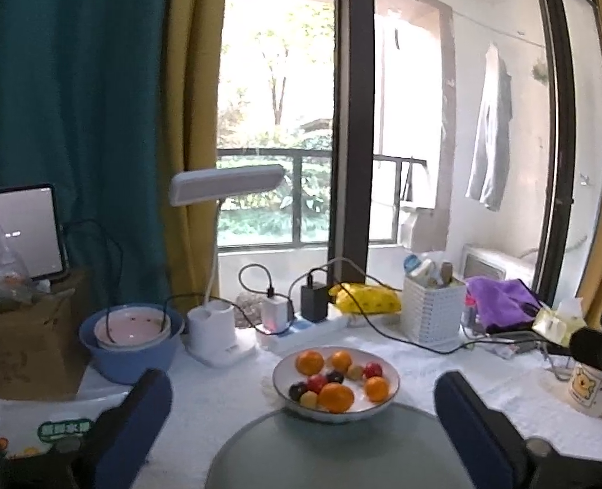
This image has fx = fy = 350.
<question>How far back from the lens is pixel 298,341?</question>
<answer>around 58.8 cm</answer>
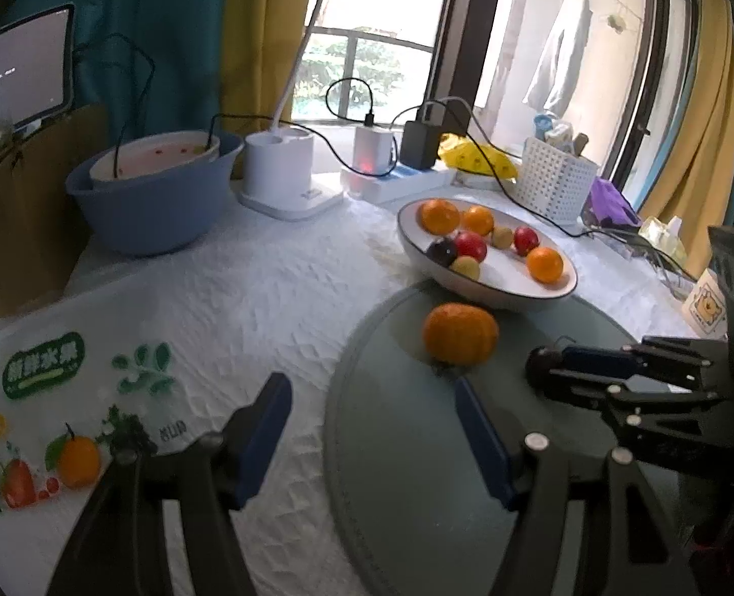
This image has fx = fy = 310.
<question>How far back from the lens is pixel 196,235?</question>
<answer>around 23.4 cm</answer>
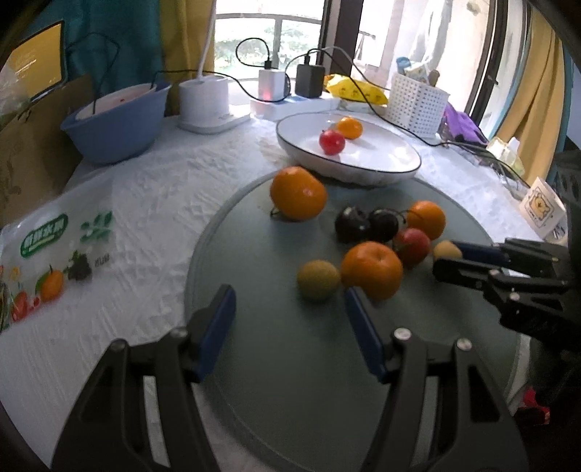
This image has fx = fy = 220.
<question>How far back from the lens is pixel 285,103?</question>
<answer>around 32.0 cm</answer>
